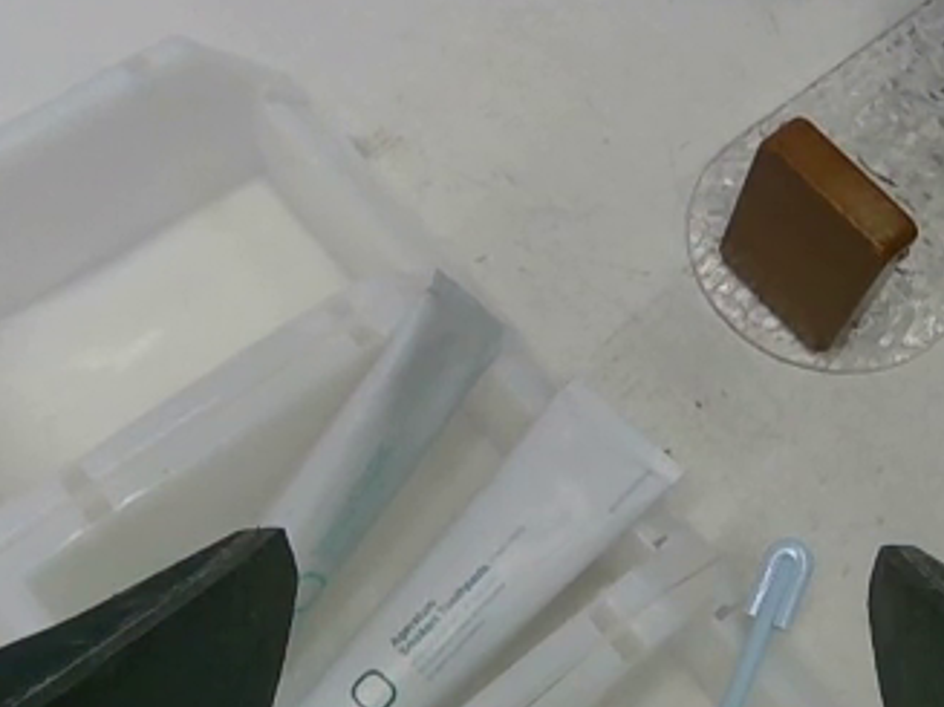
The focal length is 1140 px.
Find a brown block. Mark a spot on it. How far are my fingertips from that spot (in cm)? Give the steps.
Where the fingertips would meet: at (576, 565), depth: about 14.9 cm
Brown block: at (815, 232), depth: about 38.8 cm
Forward = object depth - fingertip depth = 38.8 - 14.9 = 23.9 cm
Right of the fingertips: about 7.4 cm
Down from the fingertips: about -8.6 cm
Distance = sqrt(forward^2 + right^2 + down^2) = sqrt(23.9^2 + 7.4^2 + (-8.6)^2) = 26.5 cm
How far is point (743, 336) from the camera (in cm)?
44.2
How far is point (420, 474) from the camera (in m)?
0.395
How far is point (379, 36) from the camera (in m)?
0.473
